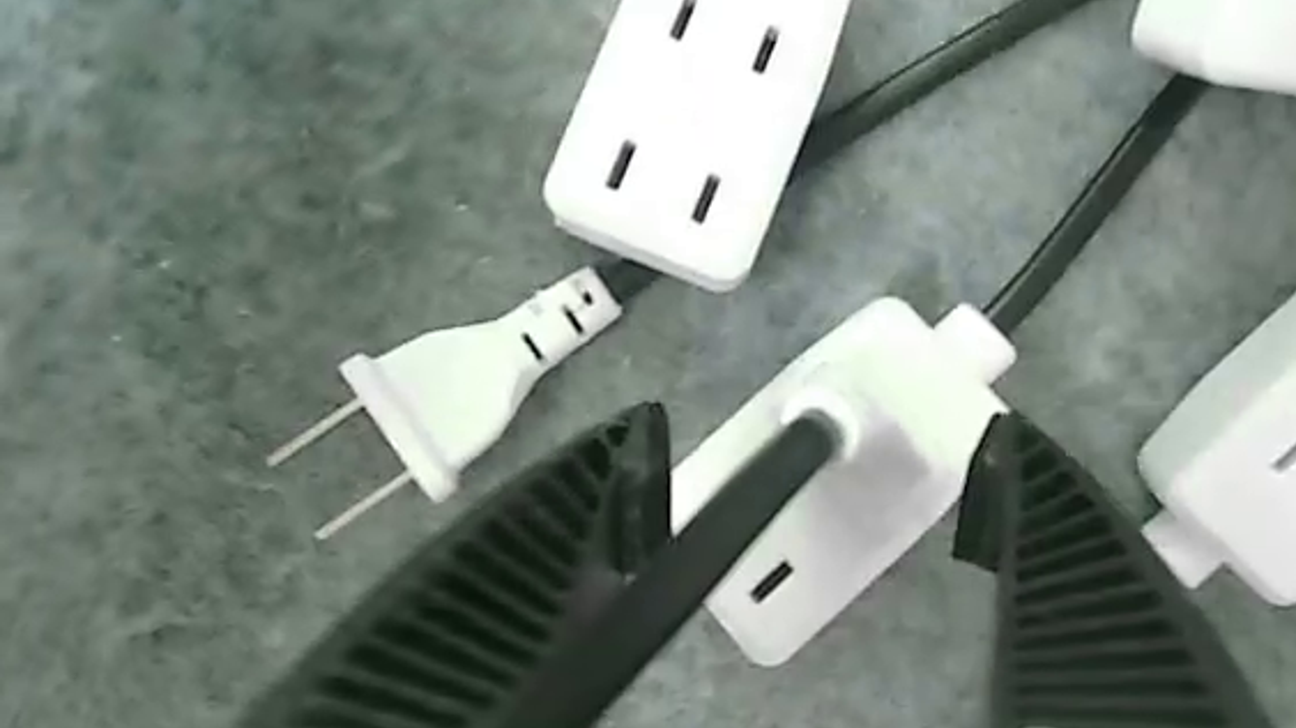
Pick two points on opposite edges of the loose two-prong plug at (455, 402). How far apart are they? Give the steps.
Real size ≈ 1.9 cm
Opposite edges: (429, 332), (477, 457)
Size in pixels = √((477 - 429)² + (457 - 332)²) = 134 px
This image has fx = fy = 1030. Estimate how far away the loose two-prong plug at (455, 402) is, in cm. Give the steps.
Distance = focal length · real size / size in pixels = 1030 · 1.9 / 134 = 14.6 cm
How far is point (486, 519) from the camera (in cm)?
10.6
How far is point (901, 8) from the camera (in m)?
0.163
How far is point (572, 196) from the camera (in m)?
0.138
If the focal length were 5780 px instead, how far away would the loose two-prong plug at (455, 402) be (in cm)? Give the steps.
Distance = focal length · real size / size in pixels = 5780 · 1.9 / 134 = 82.0 cm
